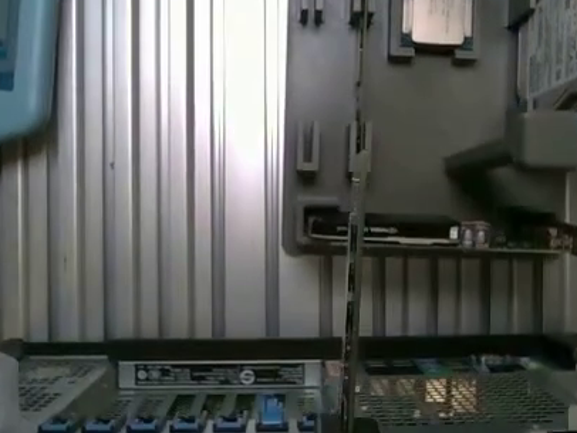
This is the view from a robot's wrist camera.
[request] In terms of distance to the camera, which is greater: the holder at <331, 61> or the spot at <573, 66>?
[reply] the holder at <331, 61>
